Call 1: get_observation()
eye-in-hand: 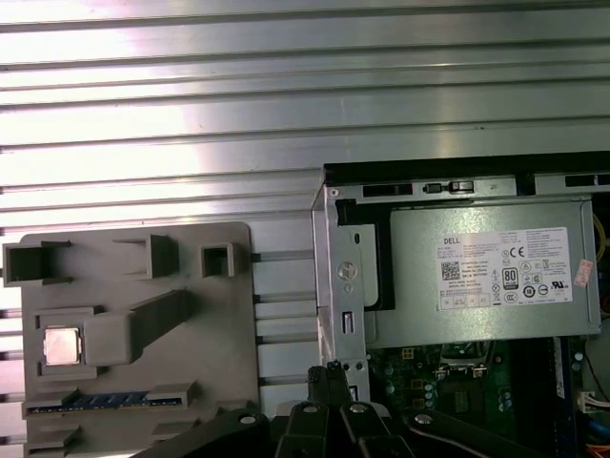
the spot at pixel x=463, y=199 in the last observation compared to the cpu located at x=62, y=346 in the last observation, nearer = the spot at pixel x=463, y=199 in the last observation
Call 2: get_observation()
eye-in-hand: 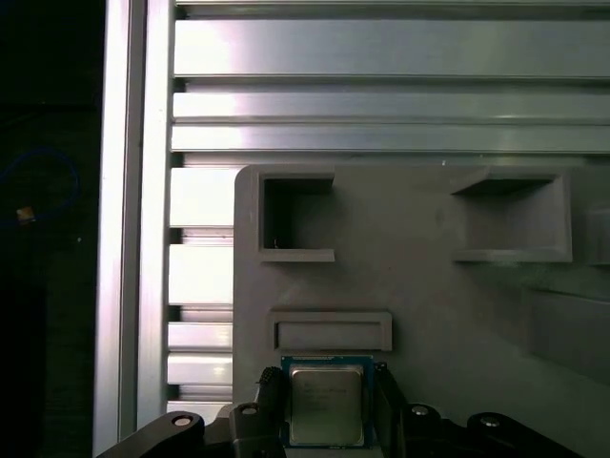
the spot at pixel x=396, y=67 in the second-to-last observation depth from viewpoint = 0.377 m
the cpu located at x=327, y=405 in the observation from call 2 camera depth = 0.144 m
